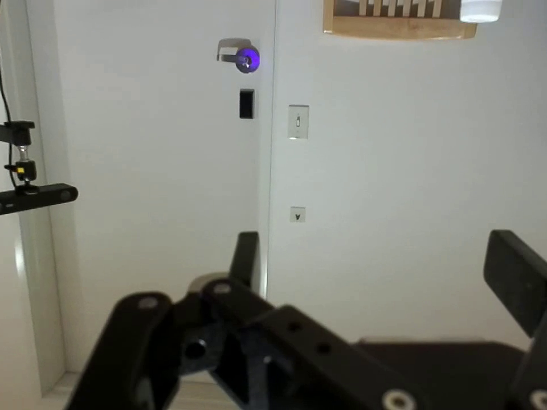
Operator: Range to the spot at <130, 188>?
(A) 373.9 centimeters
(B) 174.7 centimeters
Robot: (B)
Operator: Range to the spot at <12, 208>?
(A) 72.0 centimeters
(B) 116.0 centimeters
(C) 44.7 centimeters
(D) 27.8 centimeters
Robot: (A)
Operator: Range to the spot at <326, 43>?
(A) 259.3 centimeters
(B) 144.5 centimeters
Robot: (B)
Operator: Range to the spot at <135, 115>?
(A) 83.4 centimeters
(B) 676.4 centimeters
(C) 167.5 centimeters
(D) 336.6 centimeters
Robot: (C)
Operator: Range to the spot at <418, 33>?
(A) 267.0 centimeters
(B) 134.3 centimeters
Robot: (B)
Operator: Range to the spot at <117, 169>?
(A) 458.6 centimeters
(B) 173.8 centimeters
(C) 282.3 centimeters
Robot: (B)
